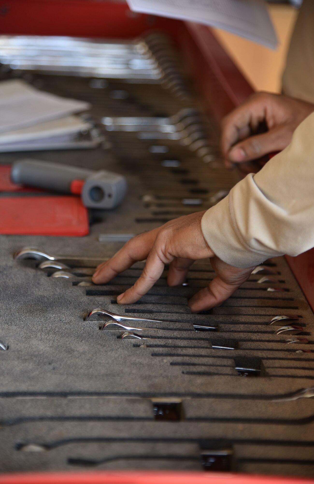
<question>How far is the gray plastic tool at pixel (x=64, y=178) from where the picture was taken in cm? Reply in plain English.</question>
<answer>From the viewpoint of this photo, the gray plastic tool at pixel (x=64, y=178) is 108.2 cm away.</answer>
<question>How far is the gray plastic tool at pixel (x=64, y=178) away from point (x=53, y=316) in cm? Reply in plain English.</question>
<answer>The actual distance between the gray plastic tool at pixel (x=64, y=178) and point (x=53, y=316) is close to 31.2 cm.</answer>
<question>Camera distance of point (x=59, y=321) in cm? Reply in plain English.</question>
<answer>The depth at point (x=59, y=321) is 81.8 cm.</answer>
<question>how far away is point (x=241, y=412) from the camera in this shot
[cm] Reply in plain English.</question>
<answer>Point (x=241, y=412) lies at roughly 71.4 cm from the camera.</answer>
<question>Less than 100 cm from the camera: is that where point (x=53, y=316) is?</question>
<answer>yes</answer>
